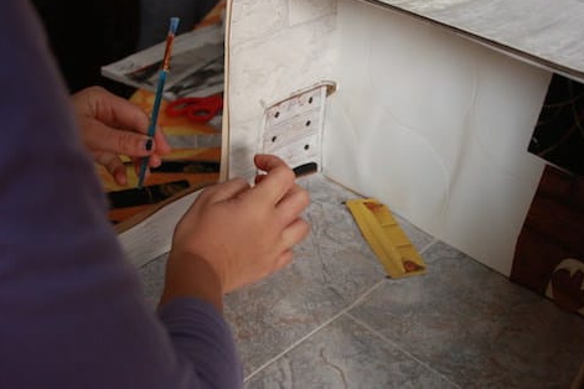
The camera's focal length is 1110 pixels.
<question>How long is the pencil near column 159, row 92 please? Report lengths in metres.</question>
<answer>about 0.165 metres</answer>
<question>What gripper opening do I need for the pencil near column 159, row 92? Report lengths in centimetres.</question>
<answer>about 0.6 centimetres</answer>
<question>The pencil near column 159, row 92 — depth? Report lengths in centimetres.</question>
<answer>about 111.3 centimetres</answer>
